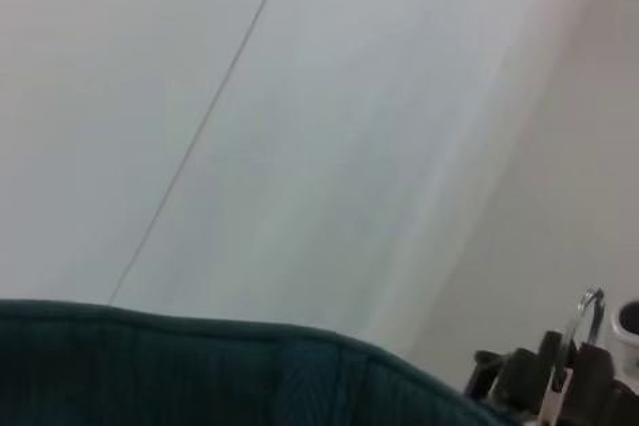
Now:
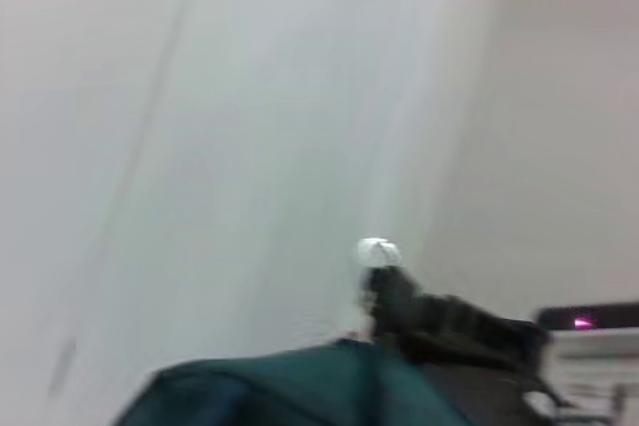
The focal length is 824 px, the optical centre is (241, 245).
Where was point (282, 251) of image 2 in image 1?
[317, 253]
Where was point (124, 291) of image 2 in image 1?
[157, 274]
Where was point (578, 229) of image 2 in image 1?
[613, 268]
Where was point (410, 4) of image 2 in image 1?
[479, 15]
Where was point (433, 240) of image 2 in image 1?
[462, 259]
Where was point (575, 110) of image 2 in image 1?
[627, 146]
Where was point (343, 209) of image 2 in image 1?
[382, 217]
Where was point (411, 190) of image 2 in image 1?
[450, 206]
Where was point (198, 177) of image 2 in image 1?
[247, 166]
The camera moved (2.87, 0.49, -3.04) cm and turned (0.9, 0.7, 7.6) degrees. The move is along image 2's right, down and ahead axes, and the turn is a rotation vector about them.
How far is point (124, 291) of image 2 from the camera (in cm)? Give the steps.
In image 1: (157, 274)
Lens distortion: small
Corrected for the turn = (157, 274) rotated by (-0.9, -0.7, -7.6) degrees = (152, 299)
Shift in x = 152 - 124 = 28 px
Pixels from centre = 152 - 241 = -89 px
Depth = (focal length × move right - pixels from centre × move ahead) / shift = (824 × 2.87 - (-89) × (-3.04)) / 28 = (2364.88 - 270.56) / 28 = 2094.32 / 28 = 74.8 cm
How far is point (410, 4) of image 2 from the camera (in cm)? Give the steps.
In image 1: (479, 15)
Lens distortion: small
Corrected for the turn = (479, 15) rotated by (-0.9, -0.7, -7.6) degrees = (436, 1)
Shift in x = 436 - 410 = 26 px
Pixels from centre = 436 - 241 = 195 px
Depth = (focal length × move right - pixels from centre × move ahead) / shift = (824 × 2.87 - 195 × (-3.04)) / 26 = (2364.88 - (-592.8)) / 26 = 2957.68 / 26 = 113.8 cm
